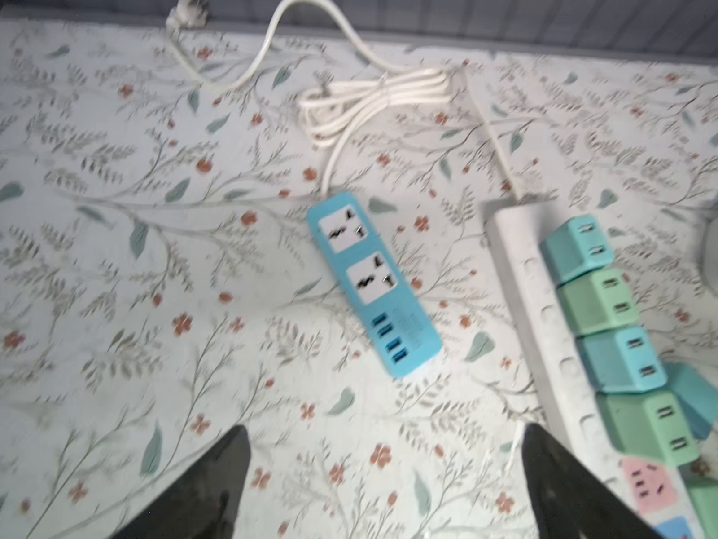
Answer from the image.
The surface at (314, 193) or the surface at (267, 483), farther from camera? Answer in a sentence. The surface at (314, 193) is further.
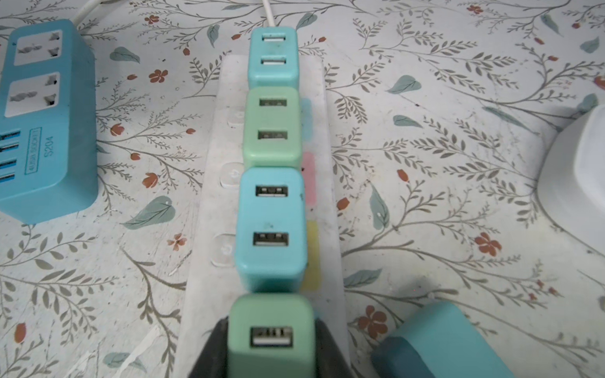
The surface at (518, 122) or the surface at (103, 159), farther from camera? Answer in a sentence. The surface at (518, 122) is further.
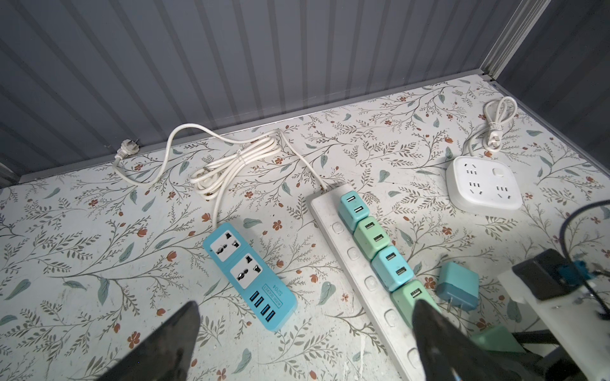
The surface at (84, 87) or the surface at (400, 298), farther from camera? Answer in a sentence. The surface at (84, 87) is further.
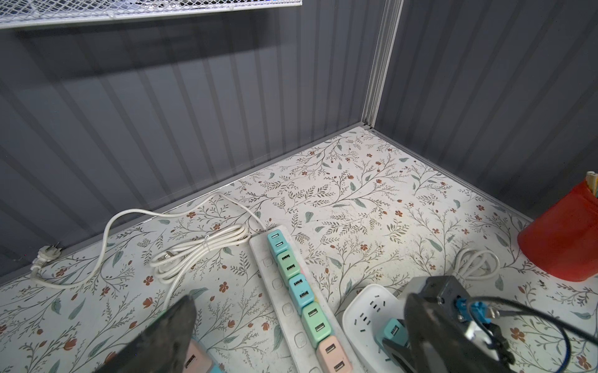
The surface at (392, 106) or the surface at (413, 358), farther from camera? Answer in a sentence. The surface at (392, 106) is further.
